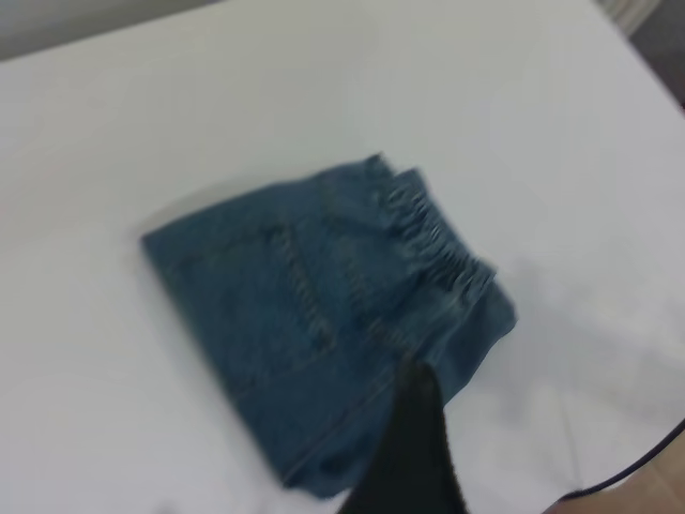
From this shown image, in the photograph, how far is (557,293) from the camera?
683 millimetres

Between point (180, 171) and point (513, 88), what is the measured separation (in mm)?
405

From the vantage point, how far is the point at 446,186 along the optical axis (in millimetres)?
696

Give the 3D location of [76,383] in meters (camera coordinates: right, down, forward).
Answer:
(-0.215, 0.094, 0.520)

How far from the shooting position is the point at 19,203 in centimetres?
55.7

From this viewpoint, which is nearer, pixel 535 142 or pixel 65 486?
pixel 65 486

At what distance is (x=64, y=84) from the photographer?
1.997ft

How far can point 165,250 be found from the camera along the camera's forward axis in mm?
536

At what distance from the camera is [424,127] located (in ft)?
2.355

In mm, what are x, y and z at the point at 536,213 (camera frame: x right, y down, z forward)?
(203, -56, 714)

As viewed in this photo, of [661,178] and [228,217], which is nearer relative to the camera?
[228,217]

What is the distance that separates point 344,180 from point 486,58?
0.300 m

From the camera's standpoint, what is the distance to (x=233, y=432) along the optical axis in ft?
1.777

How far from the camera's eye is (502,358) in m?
0.638

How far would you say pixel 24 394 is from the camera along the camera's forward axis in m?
0.506

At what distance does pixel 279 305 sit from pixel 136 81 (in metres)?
0.275

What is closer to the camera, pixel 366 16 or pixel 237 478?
pixel 237 478

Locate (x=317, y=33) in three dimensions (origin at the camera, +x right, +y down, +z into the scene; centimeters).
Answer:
(-3.6, -25.5, 72.6)

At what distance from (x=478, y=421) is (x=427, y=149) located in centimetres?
29.0

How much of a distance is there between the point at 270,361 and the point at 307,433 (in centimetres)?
6.3

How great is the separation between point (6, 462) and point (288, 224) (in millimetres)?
274
